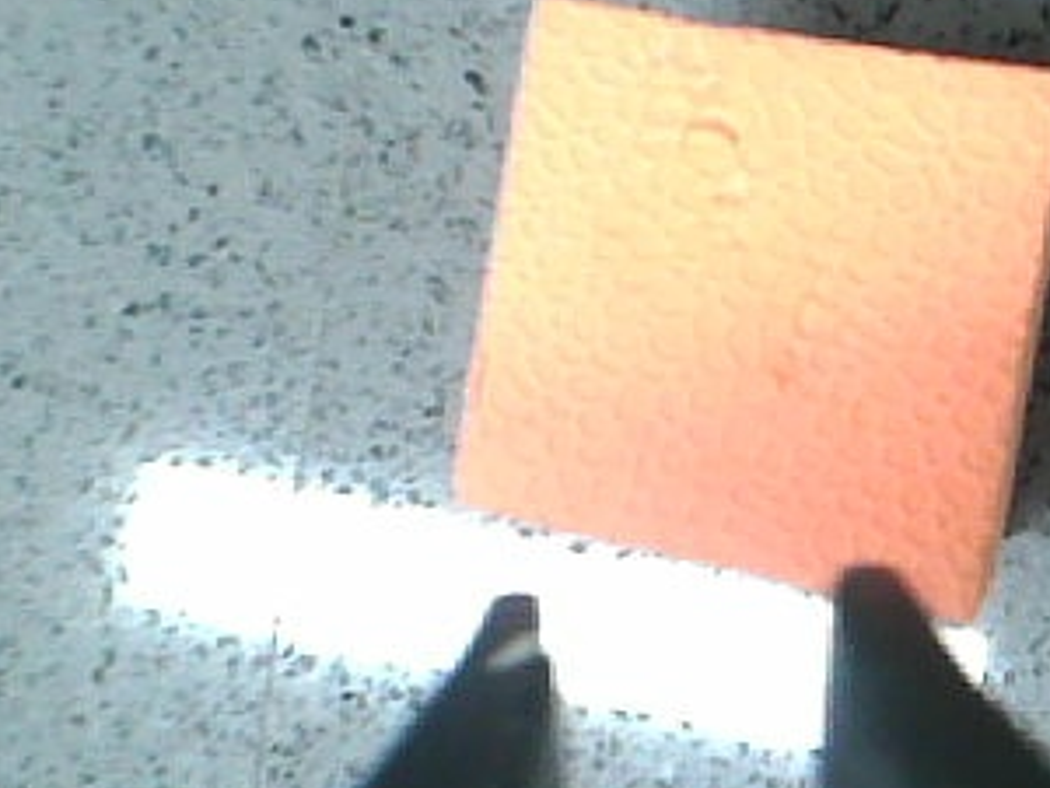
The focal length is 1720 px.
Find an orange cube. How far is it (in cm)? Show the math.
Position in the image: (775, 243)
Edge pixels: (492, 253), (1033, 350)
Size in the image = sqrt((1033 - 492)^2 + (350 - 253)^2) = 550 px
Actual size: about 6.0 cm
Distance = focal length * actual size / size in the image = 1720 * 6.0 / 550 = 18.8 cm
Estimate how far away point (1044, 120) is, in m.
0.18
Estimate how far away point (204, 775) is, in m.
0.27
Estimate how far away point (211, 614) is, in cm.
26.5
